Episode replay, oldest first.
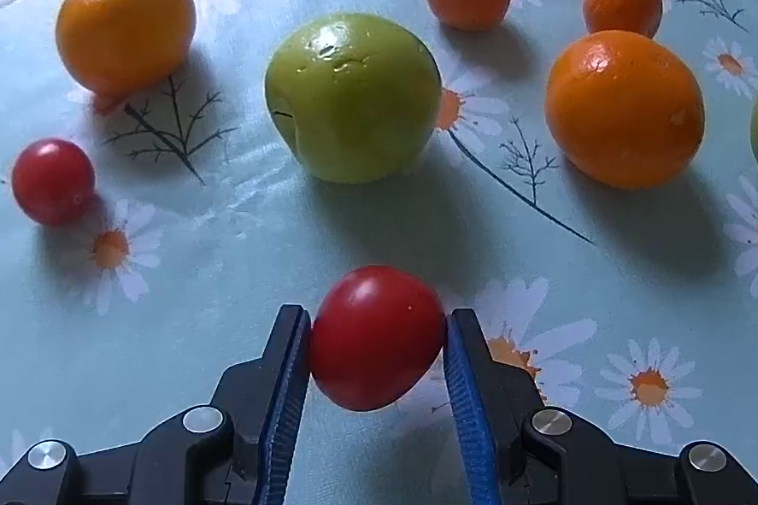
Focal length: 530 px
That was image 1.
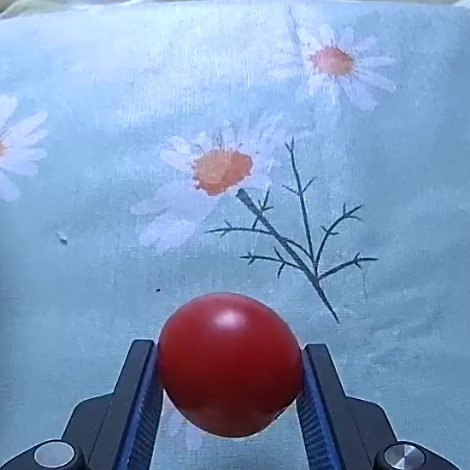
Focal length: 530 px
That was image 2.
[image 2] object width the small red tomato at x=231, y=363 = 1.2 inches
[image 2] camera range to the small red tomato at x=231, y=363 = 4.0 inches
